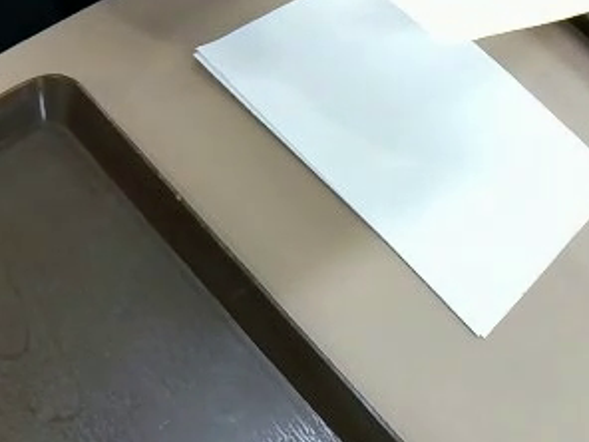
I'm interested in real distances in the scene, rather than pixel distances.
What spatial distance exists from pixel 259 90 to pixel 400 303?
0.19 metres

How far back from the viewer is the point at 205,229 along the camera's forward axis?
17.08 inches

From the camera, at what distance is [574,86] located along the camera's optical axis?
61.0cm

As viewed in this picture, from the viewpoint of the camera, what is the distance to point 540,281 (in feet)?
1.64

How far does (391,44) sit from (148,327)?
1.031 feet

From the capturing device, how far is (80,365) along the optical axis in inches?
15.80

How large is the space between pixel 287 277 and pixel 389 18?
265mm

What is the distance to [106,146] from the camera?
46.1 cm

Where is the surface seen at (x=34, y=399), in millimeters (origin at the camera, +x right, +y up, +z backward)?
(-149, -101, -386)

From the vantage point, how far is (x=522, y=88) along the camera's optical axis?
59.2 cm

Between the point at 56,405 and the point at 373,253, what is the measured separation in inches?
8.94

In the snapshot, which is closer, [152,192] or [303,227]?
[152,192]

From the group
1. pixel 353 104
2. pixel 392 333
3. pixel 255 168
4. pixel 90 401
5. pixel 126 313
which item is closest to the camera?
pixel 90 401

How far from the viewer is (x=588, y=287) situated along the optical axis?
0.51 m

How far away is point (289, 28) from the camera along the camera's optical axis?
56.9 cm

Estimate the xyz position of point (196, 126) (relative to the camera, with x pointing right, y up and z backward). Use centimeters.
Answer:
(-6.9, 6.7, -50.4)

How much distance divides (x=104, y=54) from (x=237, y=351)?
251 millimetres

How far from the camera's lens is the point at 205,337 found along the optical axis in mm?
425

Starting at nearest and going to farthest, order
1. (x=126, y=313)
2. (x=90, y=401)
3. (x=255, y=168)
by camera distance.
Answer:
1. (x=90, y=401)
2. (x=126, y=313)
3. (x=255, y=168)

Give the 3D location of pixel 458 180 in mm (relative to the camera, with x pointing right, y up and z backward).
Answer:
(123, 31, -528)

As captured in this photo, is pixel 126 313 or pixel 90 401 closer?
pixel 90 401

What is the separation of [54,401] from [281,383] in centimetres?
13.4

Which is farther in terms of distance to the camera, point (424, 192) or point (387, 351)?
point (424, 192)
